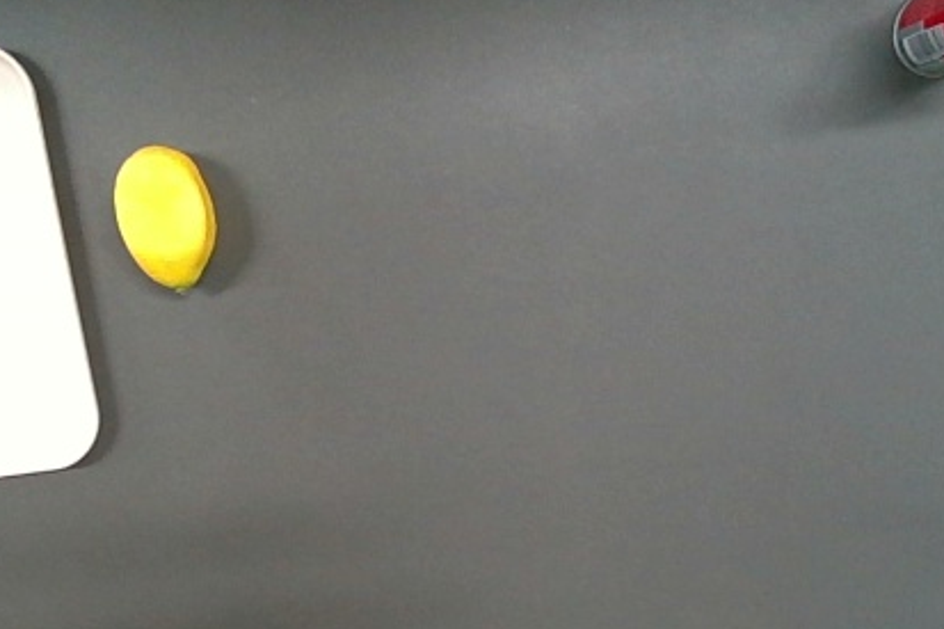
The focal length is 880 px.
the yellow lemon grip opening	57 millimetres
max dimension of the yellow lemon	84 millimetres
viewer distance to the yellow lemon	519 millimetres
